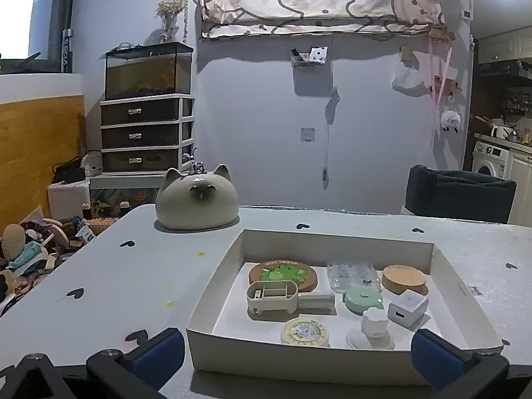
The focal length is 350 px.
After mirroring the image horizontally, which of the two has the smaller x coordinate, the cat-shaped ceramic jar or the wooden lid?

the wooden lid

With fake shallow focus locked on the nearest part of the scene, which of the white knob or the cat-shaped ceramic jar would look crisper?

the white knob

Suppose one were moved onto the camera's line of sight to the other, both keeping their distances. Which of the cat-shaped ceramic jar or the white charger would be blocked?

the cat-shaped ceramic jar

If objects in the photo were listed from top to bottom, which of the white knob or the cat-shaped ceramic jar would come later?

the white knob

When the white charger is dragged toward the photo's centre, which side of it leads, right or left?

left

